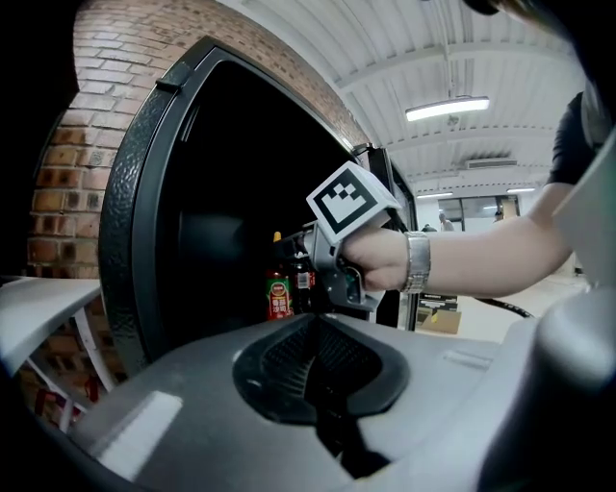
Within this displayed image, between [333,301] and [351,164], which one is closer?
[351,164]

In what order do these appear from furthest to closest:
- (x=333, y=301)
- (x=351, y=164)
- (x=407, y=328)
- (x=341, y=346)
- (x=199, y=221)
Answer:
(x=407, y=328) → (x=199, y=221) → (x=333, y=301) → (x=351, y=164) → (x=341, y=346)

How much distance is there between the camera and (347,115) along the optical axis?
4.283 ft

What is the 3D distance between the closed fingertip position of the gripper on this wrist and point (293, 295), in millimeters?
182

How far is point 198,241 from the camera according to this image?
1.029 feet

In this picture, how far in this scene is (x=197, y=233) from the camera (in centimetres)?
31.2

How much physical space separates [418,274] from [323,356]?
11.7 centimetres

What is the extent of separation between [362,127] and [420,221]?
12.750 ft

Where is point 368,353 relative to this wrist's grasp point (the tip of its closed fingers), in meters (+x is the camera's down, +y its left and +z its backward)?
(0.000, -0.019, 0.051)

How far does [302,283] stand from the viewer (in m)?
0.28

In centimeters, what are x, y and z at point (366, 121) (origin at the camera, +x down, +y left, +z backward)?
(-199.9, -88.0, -186.9)

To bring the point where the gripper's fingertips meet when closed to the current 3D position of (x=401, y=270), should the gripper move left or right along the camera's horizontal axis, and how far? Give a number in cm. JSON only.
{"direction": "right", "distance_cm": 8.5}

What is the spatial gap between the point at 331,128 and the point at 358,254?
0.23 meters

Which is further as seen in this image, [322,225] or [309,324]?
[322,225]

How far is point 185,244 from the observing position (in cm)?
28.7

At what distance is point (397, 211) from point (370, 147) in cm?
24.8

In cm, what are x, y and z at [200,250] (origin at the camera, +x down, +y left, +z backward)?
(1.6, 28.3, -31.7)

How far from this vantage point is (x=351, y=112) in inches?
55.66

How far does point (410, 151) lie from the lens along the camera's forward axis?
243.5cm

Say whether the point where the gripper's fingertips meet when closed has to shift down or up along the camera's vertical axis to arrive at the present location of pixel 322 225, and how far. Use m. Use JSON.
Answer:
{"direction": "up", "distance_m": 0.073}

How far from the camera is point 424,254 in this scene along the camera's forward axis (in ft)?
0.41

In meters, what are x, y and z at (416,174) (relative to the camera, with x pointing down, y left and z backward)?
(-1.946, -2.898, -3.314)

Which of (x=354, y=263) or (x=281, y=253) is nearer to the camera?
(x=354, y=263)

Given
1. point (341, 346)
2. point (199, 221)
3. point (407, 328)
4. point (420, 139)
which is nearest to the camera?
point (341, 346)

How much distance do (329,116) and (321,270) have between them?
1.38m

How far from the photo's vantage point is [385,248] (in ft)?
0.46

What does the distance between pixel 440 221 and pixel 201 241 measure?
18.683ft
